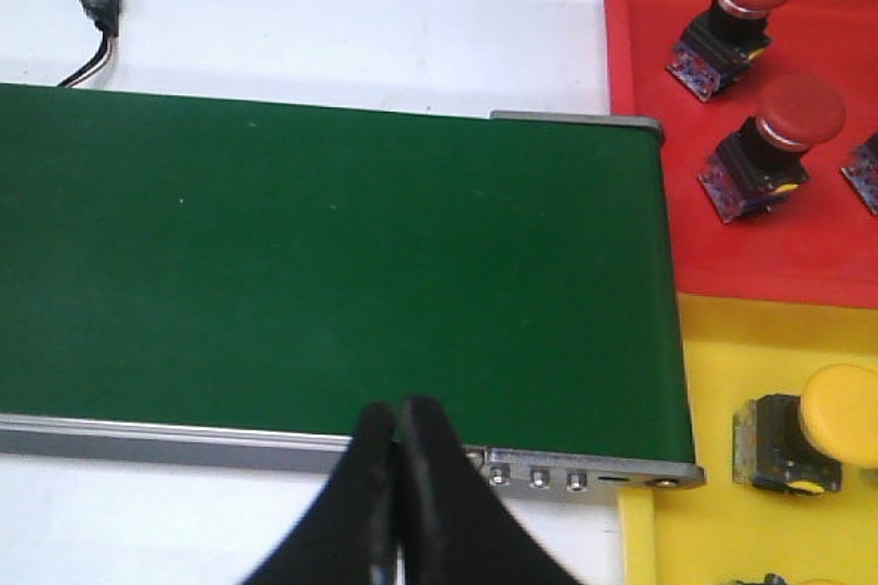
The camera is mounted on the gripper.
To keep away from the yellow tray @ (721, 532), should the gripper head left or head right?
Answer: left
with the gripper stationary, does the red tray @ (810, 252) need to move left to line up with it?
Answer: Yep.
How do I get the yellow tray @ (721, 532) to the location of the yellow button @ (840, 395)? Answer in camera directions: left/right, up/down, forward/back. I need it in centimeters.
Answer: 2.1 right, 6.8 up, 5.0 back
